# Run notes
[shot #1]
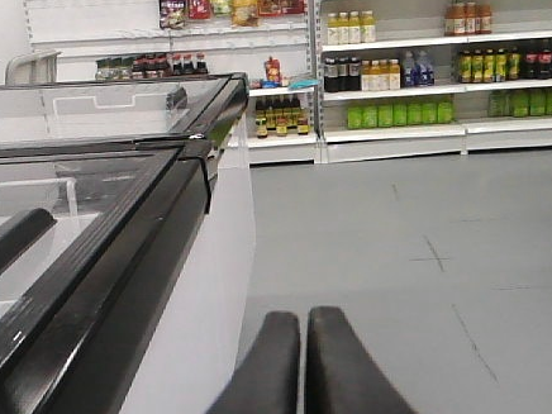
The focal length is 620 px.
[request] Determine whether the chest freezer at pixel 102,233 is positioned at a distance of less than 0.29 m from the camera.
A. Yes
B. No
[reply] B
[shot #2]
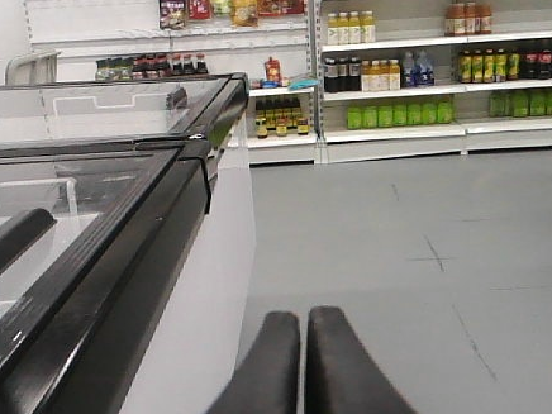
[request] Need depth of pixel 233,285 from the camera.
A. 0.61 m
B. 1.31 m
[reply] B
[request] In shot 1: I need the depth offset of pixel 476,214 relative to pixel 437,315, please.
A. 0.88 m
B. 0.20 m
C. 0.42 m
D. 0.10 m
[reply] A
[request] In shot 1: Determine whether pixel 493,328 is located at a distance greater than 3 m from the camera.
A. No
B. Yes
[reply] A
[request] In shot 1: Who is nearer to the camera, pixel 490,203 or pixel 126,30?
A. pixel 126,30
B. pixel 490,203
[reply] B
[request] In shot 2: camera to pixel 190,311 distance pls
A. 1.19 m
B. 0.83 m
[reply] B
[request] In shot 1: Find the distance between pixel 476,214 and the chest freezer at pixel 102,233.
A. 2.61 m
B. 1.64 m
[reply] A
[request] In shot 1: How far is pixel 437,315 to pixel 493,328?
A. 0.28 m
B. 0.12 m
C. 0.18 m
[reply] C
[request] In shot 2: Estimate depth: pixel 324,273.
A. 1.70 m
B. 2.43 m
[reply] B
